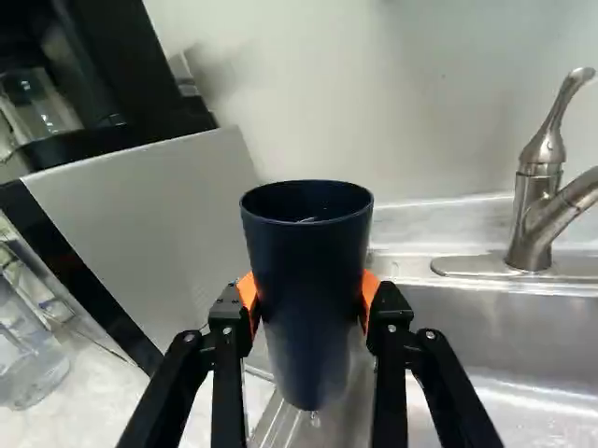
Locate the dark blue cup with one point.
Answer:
(307, 253)

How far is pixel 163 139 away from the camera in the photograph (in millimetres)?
361

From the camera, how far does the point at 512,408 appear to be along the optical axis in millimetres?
349

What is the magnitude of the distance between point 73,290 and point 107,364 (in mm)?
272

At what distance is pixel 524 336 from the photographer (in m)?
0.338

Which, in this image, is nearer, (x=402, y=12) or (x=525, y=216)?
(x=525, y=216)

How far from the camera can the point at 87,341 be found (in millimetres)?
487

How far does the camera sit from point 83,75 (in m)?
0.291

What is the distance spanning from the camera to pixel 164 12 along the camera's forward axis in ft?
1.535

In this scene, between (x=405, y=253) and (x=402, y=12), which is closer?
(x=402, y=12)

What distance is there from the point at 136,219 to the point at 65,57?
24.6 centimetres

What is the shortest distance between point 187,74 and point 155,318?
1.465ft

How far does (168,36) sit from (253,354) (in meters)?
0.692

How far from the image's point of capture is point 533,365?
1.132ft

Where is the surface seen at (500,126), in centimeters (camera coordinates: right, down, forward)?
(31.4, -17.5, 35.5)

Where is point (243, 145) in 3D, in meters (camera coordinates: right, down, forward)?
(-0.137, -0.191, 0.478)

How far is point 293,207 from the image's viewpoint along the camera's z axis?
6.87 inches

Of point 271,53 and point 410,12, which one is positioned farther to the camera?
point 271,53
